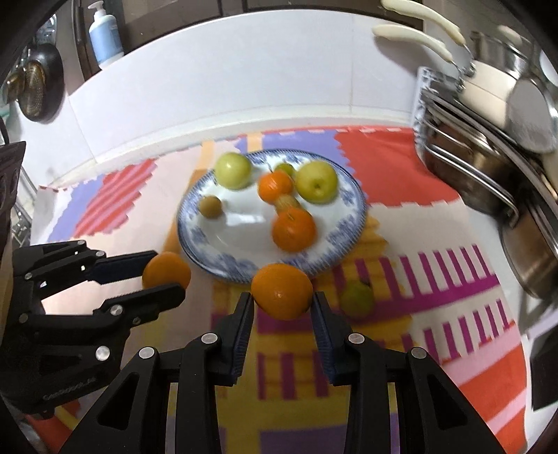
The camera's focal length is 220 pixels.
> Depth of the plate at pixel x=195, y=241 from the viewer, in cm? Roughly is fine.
From the viewpoint of this photo, the plate at pixel x=195, y=241 is 21 cm away.
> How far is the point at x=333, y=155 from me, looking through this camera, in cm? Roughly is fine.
Looking through the camera, the point at x=333, y=155 is about 32 cm away.
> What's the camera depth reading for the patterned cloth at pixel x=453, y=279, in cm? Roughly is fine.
The distance between the lens and the patterned cloth at pixel x=453, y=279 is 17 cm.
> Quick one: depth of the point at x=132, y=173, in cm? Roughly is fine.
From the look of it, the point at x=132, y=173 is 35 cm from the camera.
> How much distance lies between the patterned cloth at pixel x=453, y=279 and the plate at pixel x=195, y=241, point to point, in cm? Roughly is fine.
The distance of the patterned cloth at pixel x=453, y=279 from the plate at pixel x=195, y=241 is about 28 cm.
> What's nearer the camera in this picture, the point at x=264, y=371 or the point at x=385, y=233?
When the point at x=264, y=371 and the point at x=385, y=233 are compared by distance to the camera, the closer is the point at x=264, y=371.
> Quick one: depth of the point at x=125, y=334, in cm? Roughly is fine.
Looking through the camera, the point at x=125, y=334 is about 8 cm away.
